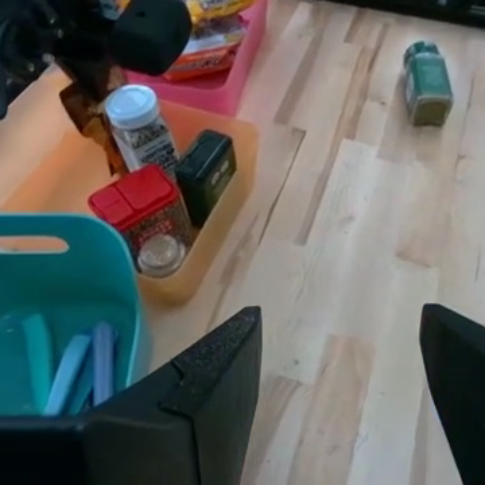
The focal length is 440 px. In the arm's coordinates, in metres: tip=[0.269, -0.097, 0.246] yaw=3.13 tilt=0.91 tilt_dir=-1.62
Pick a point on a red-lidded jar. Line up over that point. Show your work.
Red-lidded jar: at (135, 204)
Spot straight below the gripper: (303, 454)
Gap right in the image ~ -0.139 m
Gap up in the image ~ 0.174 m
Image right, in the arm's axes = (cos(yaw), sin(yaw)) = (cos(3.13), sin(3.13)) = (-1.000, 0.012)
Image up, in the arm's axes = (-sin(yaw), cos(yaw)) = (-0.012, -1.000)
Move = gap right * image right + gap up * image up = -0.139 * (-1.000, 0.012) + 0.174 * (-0.012, -1.000) = (0.137, -0.176) m
Target = tip + move = (0.269, -0.097) + (0.137, -0.176) = (0.406, -0.273) m
Distance to move = sqrt(0.137**2 + (-0.176)**2) = 0.223 m
Lined up already (within 0.02 m)? 0.223 >= 0.02, so no
